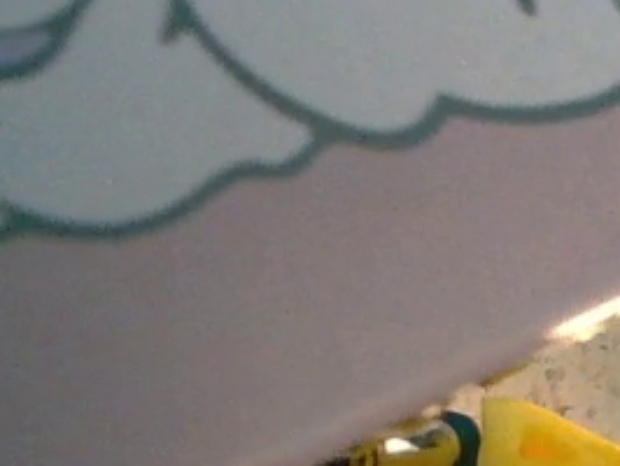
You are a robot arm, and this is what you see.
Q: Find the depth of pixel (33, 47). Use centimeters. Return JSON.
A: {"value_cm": 4.8}
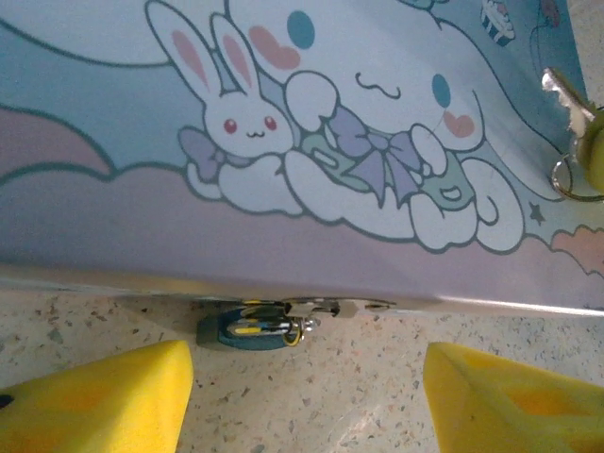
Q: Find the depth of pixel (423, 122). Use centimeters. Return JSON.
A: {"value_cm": 7.5}
